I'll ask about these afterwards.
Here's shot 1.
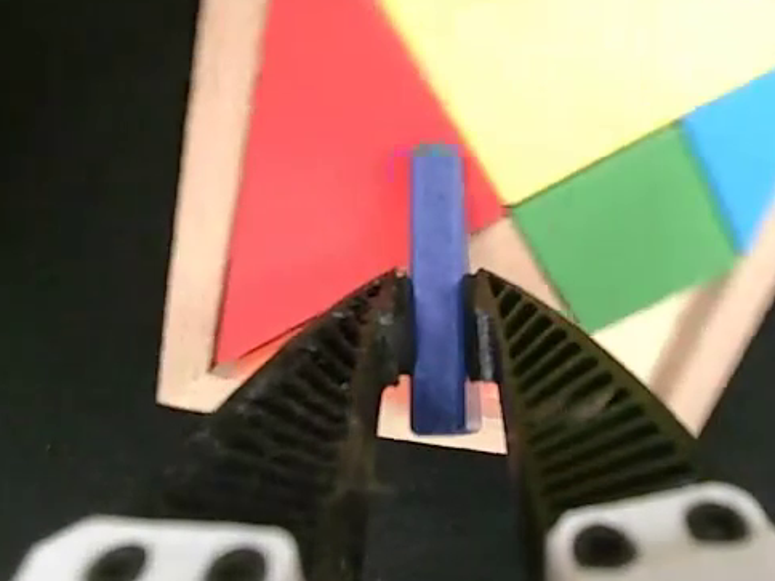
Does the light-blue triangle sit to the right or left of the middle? right
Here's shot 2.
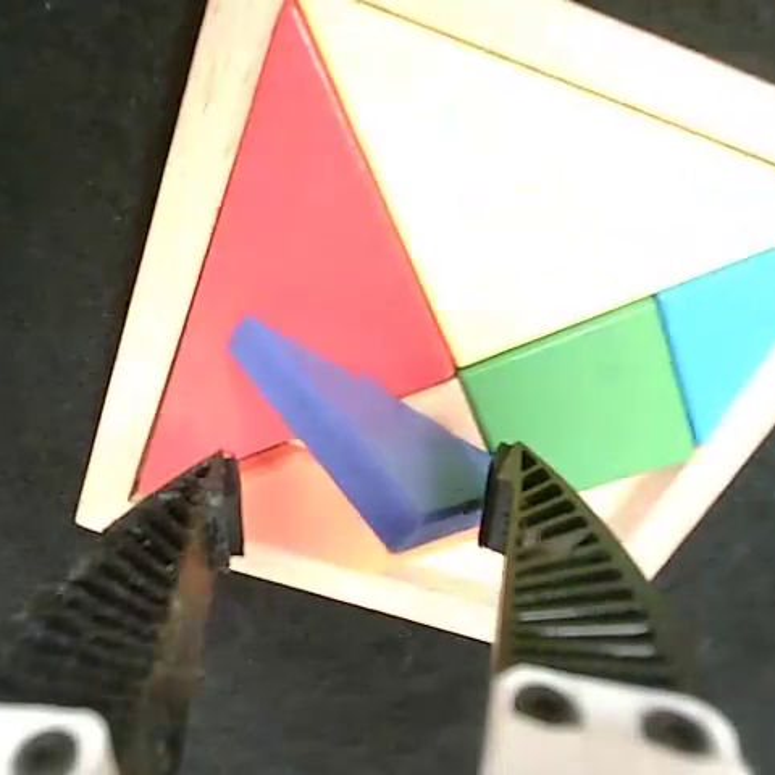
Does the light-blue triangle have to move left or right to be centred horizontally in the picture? left
